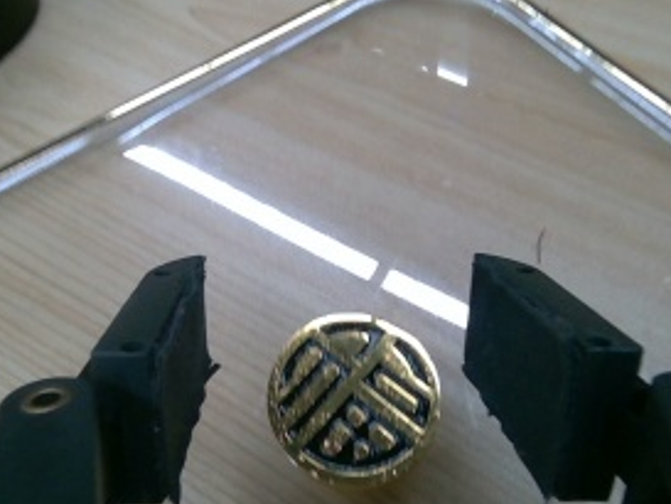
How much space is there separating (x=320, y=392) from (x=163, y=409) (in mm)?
40

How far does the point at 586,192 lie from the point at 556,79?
0.044 metres

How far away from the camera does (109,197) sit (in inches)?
6.39

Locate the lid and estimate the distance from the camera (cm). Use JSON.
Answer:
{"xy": [387, 121], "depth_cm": 17.2}

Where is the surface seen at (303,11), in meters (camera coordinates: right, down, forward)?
(-0.012, -0.091, 0.202)

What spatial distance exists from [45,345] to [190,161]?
2.75 inches

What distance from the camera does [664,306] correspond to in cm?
13.8

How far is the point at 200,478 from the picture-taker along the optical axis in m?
0.121

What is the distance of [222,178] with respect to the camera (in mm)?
164

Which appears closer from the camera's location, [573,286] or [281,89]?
[573,286]

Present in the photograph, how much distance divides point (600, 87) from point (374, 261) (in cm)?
9.5

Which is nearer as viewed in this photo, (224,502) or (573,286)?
(224,502)

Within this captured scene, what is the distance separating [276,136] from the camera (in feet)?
0.562

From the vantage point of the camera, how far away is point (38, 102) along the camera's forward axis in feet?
0.610

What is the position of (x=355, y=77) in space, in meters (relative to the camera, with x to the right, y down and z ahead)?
(0.006, -0.059, 0.183)

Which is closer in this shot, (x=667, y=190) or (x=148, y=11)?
(x=667, y=190)

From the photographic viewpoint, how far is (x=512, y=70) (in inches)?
7.10

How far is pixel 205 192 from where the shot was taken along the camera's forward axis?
0.531ft
